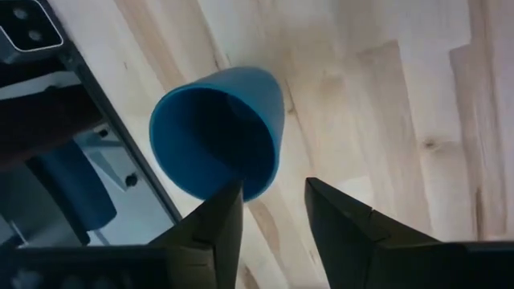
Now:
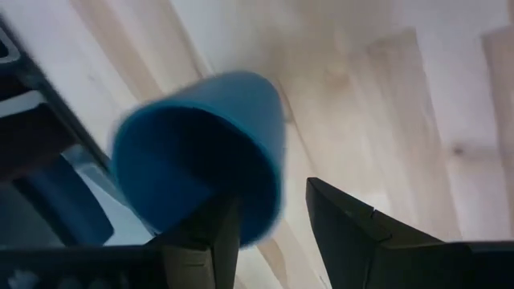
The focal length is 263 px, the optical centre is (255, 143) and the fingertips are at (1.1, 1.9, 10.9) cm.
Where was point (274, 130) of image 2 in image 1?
[278, 118]
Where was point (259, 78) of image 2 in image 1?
[267, 73]
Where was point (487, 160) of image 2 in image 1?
[452, 153]
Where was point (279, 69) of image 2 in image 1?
[284, 67]
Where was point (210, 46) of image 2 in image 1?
[228, 42]
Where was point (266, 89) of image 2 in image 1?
[272, 82]
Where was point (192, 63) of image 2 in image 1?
[212, 57]
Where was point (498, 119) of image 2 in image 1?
[461, 119]
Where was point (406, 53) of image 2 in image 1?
[390, 62]
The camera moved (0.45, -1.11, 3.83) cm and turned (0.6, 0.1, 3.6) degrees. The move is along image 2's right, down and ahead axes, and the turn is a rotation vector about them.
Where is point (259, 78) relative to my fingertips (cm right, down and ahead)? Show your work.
Same point in image 1: (267, 73)
Lens distortion: small
With the camera's turn undone = (267, 73) rotated by (-0.6, -0.1, -3.6) degrees = (262, 75)
Shift in x = 262 - 259 = 3 px, too small to triangulate
Depth ≈ 18.6 cm
Right of the camera = (x - centre x) × depth / focal length = (259 - 255) × 18.6 / 263 = 0.3 cm
Down from the camera = (y - centre y) × depth / focal length = (78 - 143) × 18.6 / 263 = -4.6 cm
From the fingertips = (right, down, depth) - fingertips = (0.3, -4.6, 18.6) - (1.1, 1.9, 10.9) = (-0.8, -6.5, 7.7) cm
Between the fingers? no
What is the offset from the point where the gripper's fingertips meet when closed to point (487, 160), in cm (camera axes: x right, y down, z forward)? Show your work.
Same point in image 1: (452, 153)
Lens distortion: small
With the camera's turn undone = (452, 153) rotated by (-0.6, -0.1, -3.6) degrees = (452, 143)
Shift in x = 452 - 487 = -35 px
Pixels from centre = 452 - 255 = 197 px
Depth = (focal length × move right - pixels from centre × move ahead) / shift = (263 × 0.45 - 197 × 3.83) / (-35) = (118.35 - 754.51) / (-35) = -636.16 / (-35) = 18.2 cm
Right of the camera ≈ 16.3 cm
Down from the camera ≈ 1.1 cm
From the fingertips = (right, down, depth) - fingertips = (16.3, 1.1, 18.2) - (1.1, 1.9, 10.9) = (15.2, -0.8, 7.3) cm
Between the fingers? no
